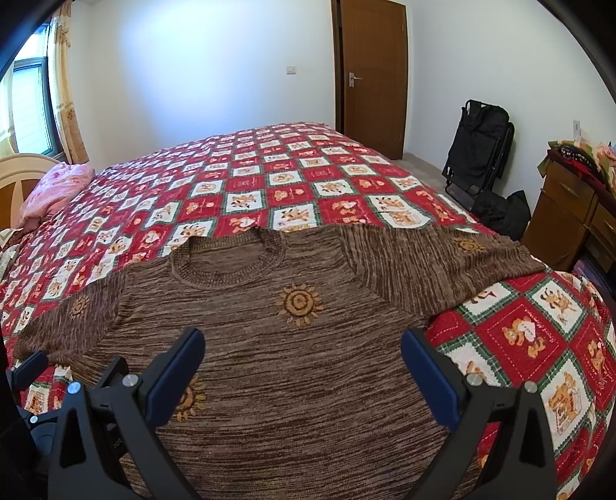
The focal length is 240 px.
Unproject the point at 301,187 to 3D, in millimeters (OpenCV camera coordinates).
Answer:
(0, -163, 488)

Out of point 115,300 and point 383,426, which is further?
point 115,300

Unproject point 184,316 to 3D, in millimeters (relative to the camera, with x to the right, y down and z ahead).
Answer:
(-134, 61, 246)

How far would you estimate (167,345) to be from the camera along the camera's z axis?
21.5 cm

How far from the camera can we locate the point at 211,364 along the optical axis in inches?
7.97

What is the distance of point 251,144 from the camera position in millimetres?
844

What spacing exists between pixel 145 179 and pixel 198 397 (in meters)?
0.818

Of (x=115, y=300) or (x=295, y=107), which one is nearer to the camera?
(x=115, y=300)

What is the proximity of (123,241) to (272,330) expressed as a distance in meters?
0.387

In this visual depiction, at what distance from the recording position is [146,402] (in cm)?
5.6

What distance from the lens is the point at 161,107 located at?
4.817 feet

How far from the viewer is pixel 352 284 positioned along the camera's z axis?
26.5cm

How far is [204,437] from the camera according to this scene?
0.491 ft

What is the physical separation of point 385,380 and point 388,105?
2.600 meters

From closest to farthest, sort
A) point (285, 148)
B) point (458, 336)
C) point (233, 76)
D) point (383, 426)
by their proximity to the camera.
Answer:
point (383, 426), point (458, 336), point (285, 148), point (233, 76)

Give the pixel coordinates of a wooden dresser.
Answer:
(570, 215)

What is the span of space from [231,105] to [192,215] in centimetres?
186.5

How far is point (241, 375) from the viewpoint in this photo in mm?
195
